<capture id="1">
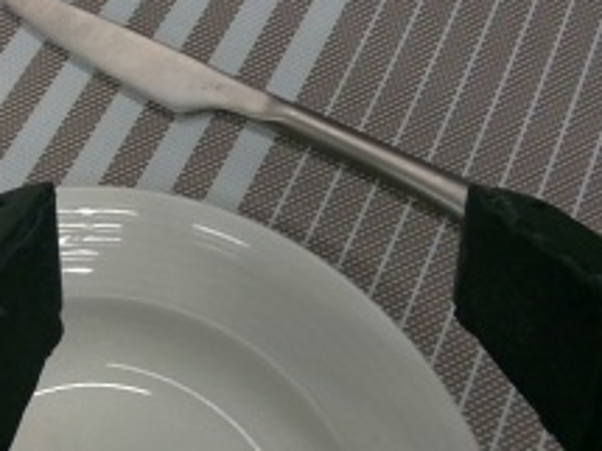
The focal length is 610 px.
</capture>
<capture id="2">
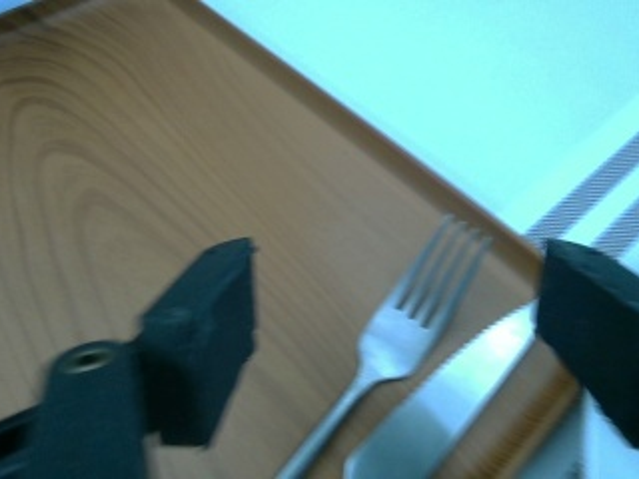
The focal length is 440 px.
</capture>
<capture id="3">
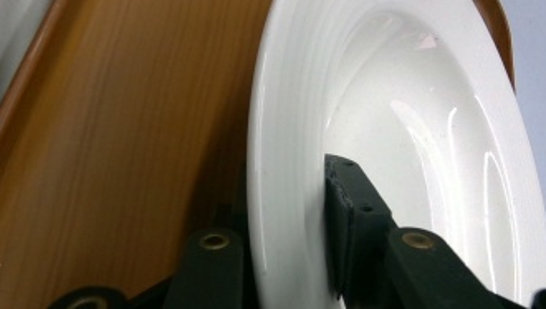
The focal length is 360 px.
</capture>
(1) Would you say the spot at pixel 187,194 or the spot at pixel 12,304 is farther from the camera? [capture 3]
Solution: The spot at pixel 187,194, by depth.
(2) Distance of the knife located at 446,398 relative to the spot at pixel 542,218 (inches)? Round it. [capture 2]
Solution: I'd say 4 inches.
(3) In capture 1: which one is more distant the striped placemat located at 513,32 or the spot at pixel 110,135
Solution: The striped placemat located at 513,32 lies farther out.
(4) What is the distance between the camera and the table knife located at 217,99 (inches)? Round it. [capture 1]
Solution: Its depth is about 8 inches.
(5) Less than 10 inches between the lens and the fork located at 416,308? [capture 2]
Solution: yes
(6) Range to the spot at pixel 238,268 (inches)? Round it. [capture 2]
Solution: 3 inches or so.
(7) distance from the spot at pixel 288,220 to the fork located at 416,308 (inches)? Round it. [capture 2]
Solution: Estimated: 3 inches.
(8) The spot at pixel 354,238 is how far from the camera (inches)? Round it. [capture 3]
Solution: It's 3 inches away.
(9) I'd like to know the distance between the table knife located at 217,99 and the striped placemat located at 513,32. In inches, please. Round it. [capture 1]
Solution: About 4 inches apart.
